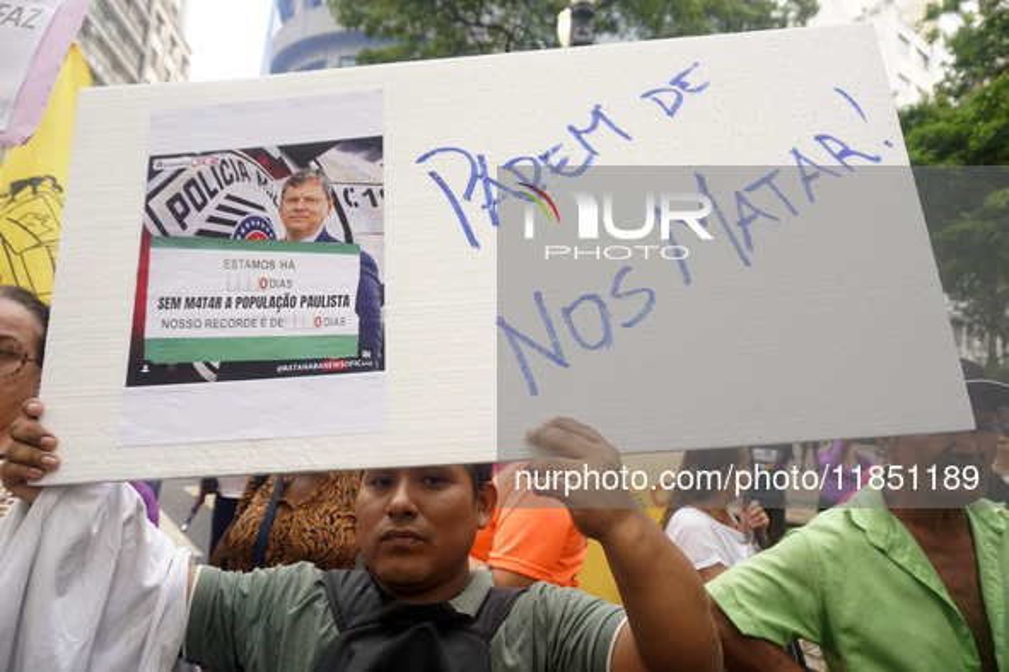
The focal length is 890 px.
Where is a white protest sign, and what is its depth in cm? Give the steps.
Location: (542, 326)
Edge pixels: (57, 292), (924, 231)
Span in the image = sqrt((924 - 57)^2 + (292 - 231)^2) = 869 px
Actual span: about 95.0 cm
Distance from the camera = focal length * actual span / span in the image = 890 * 95.0 / 869 = 97.3 cm
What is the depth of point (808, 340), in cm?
93.3
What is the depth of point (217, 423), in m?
0.941
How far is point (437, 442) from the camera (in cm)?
92.4
